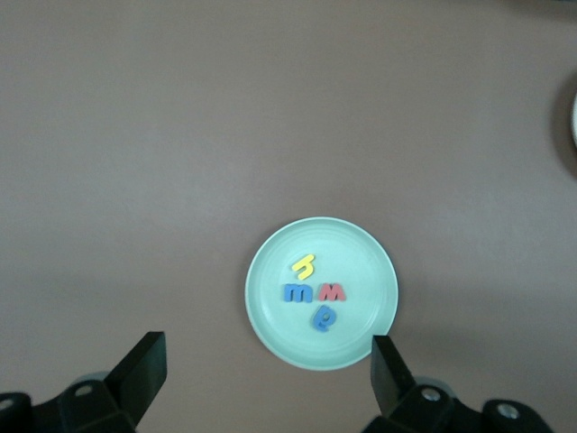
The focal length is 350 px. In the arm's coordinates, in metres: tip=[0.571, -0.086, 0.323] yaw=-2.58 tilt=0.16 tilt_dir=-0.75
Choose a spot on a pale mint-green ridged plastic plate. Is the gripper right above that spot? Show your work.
Pale mint-green ridged plastic plate: at (352, 259)
Going straight down, the gripper lands at: (294, 280)
Offset right in the image ~ 0.080 m
Offset up in the image ~ 0.029 m
Image right, in the arm's axes = (cos(yaw), sin(yaw)) = (cos(-2.58), sin(-2.58)) = (-0.846, -0.533)
Image up, in the arm's axes = (-sin(yaw), cos(yaw)) = (0.533, -0.846)
Move = offset right * image right + offset up * image up = 0.080 * (-0.846, -0.533) + 0.029 * (0.533, -0.846) = (-0.052, -0.067) m
Goal = tip + move = (0.571, -0.086) + (-0.052, -0.067) = (0.519, -0.153) m
Distance to move = sqrt((-0.052)**2 + (-0.067)**2) = 0.085 m
Lined up (within 0.02 m)? 0.085 >= 0.02, so no
